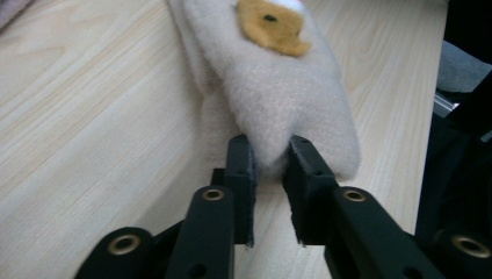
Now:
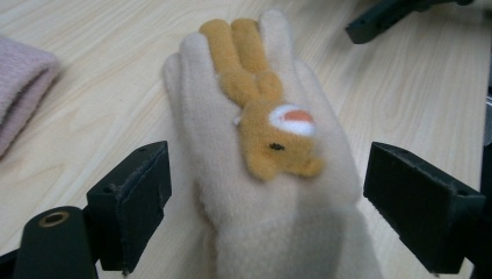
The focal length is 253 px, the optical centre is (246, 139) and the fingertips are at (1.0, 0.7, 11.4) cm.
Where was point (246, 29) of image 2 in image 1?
out of view
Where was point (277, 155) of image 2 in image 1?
[270, 27]
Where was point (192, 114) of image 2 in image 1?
[193, 0]
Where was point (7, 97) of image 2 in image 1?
out of view
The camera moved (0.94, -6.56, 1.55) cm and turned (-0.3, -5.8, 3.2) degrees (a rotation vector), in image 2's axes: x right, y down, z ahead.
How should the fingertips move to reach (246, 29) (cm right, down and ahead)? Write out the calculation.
In image 1: out of view, so can't triangulate
Depth ≈ 17.2 cm
Right of the camera = (x - centre x) · depth / focal length = (246 - 246) · 17.2 / 253 = 0.0 cm
Down from the camera = (y - centre y) · depth / focal length = (29 - 139) · 17.2 / 253 = -7.5 cm
From the fingertips = (right, down, depth) - fingertips = (0.0, -7.5, 17.2) - (1.0, 0.7, 11.4) = (-1.0, -8.2, 5.8) cm
Between the fingers? no
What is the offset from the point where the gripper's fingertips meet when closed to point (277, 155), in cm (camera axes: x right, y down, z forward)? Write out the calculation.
In image 1: (270, 27)
Lens distortion: small
Corrected for the turn = (270, 27) rotated by (0.3, 5.8, -3.2) degrees = (290, 22)
Shift in y = 22 - 155 = -133 px
Pixels from centre = 22 - 139 = -117 px
Depth = (focal length · move down - pixels from centre · move ahead) / shift = (253 · (-6.56) - (-117) · 1.55) / (-133) = (-1659.68 - (-181.35)) / (-133) = -1478.33 / (-133) = 11.1 cm
Right of the camera = (x - centre x) · depth / focal length = (277 - 246) · 11.1 / 253 = 1.4 cm
Down from the camera = (y - centre y) · depth / focal length = (155 - 139) · 11.1 / 253 = 0.7 cm
From the fingertips = (right, down, depth) - fingertips = (1.4, 0.7, 11.1) - (1.0, 0.7, 11.4) = (0.4, 0.0, -0.3) cm
Between the fingers? yes
